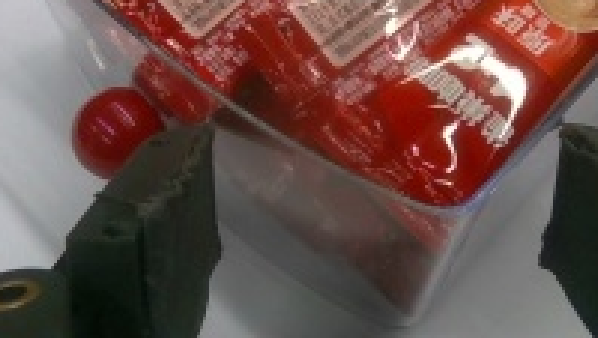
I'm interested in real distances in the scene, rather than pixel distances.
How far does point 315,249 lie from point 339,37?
0.135 feet

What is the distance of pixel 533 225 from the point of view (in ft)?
0.51

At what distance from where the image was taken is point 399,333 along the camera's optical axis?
0.14 metres

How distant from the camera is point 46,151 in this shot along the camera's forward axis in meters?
0.15

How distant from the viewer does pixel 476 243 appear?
151 millimetres

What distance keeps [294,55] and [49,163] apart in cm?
7.3

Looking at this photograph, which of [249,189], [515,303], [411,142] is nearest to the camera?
[411,142]

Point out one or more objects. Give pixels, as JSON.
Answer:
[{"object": "clear drawer", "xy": [351, 243]}]

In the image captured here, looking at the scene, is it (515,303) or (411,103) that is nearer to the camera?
(411,103)

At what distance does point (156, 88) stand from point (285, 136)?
2.6 centimetres

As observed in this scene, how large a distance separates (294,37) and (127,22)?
28mm

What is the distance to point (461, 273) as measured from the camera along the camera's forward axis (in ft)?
0.48

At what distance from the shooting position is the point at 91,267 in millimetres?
67

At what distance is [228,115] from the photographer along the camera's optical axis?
109 millimetres

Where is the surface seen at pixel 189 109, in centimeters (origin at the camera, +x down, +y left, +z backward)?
(-1.1, 1.9, -11.4)

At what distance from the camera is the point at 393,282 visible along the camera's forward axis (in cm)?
11.7

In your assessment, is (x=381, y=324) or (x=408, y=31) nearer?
(x=408, y=31)

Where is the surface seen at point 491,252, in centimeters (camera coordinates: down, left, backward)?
(1.9, -4.5, -15.0)
